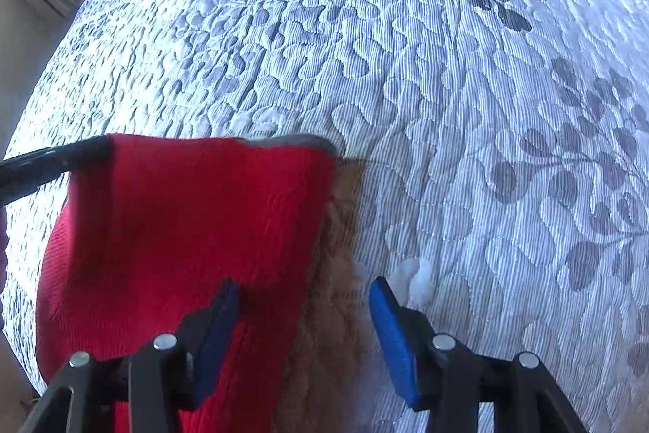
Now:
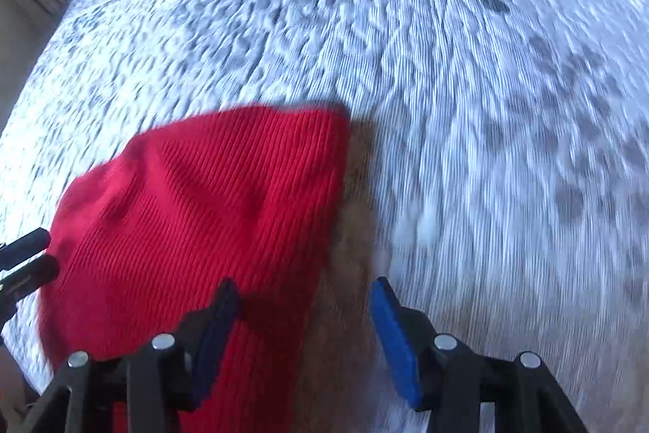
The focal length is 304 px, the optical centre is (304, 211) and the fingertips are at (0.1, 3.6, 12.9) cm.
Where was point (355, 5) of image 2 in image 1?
[358, 19]
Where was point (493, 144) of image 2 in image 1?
[504, 192]
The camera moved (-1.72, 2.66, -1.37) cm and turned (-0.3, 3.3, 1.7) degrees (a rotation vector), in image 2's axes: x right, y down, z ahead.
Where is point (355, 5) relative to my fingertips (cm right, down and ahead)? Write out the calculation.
In image 1: (358, 19)
Lens distortion: too large to triangulate
Depth by eye: about 22.2 cm
Right of the camera: about 4.5 cm
Down from the camera: about -18.4 cm
From the fingertips = (right, down, depth) - fingertips = (4.5, -18.4, 22.2) - (0.1, 3.6, 12.9) = (4.4, -22.0, 9.3) cm
Between the fingers? no
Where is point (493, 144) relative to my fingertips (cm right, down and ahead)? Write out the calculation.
In image 1: (504, 192)
Lens distortion: too large to triangulate
Depth by eye: about 15.8 cm
Right of the camera: about 11.7 cm
Down from the camera: about -4.1 cm
From the fingertips = (right, down, depth) - fingertips = (11.7, -4.1, 15.8) - (0.1, 3.6, 12.9) = (11.6, -7.7, 2.9) cm
Between the fingers? no
